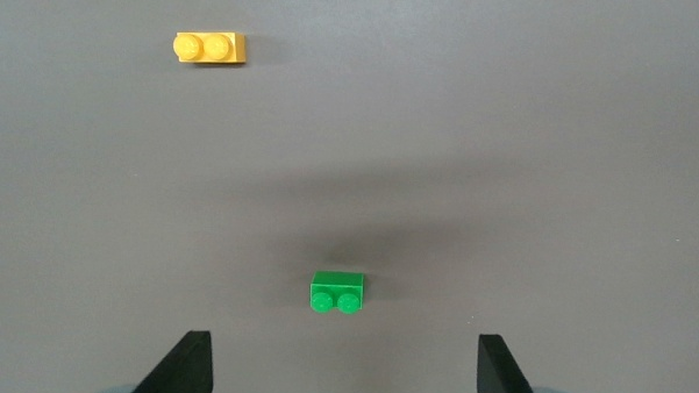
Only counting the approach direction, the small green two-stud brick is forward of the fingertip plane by 14 in.
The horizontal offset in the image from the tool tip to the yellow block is 7 in left.
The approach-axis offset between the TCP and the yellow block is 13 in.
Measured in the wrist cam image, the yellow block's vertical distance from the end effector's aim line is 7 in up.
